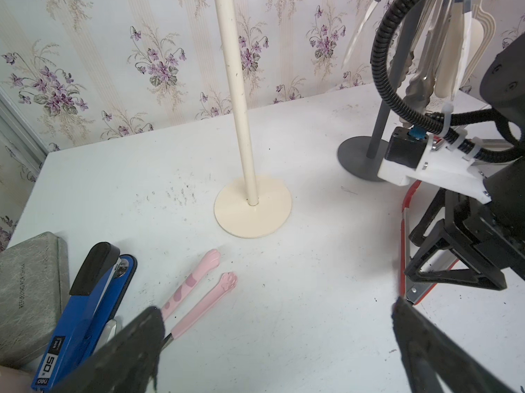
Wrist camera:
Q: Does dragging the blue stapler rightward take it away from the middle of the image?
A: no
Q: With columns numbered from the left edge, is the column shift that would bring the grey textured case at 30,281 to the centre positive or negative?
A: positive
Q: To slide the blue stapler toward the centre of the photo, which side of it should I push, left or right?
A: left
